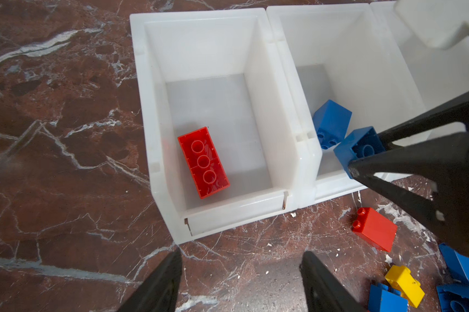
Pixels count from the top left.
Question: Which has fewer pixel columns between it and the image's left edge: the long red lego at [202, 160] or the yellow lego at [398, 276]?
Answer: the long red lego

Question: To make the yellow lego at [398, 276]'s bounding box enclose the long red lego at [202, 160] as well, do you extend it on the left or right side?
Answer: left

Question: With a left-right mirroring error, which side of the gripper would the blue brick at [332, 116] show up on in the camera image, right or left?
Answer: left

